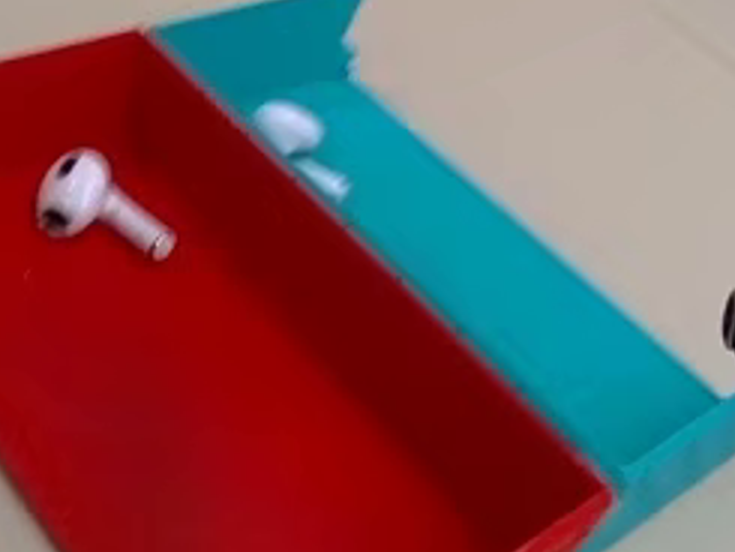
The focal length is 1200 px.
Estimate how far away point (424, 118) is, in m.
0.355
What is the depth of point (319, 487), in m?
0.243
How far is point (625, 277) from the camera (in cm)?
32.1
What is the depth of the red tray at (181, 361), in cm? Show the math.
Actual span ~ 8.6 cm
Edges: (15, 480), (352, 240)
Span in pixels = sqrt((352 - 15)**2 + (480 - 240)**2) = 414 px
Depth = focal length * actual span / span in pixels = 1200 * 8.6 / 414 = 24.9 cm
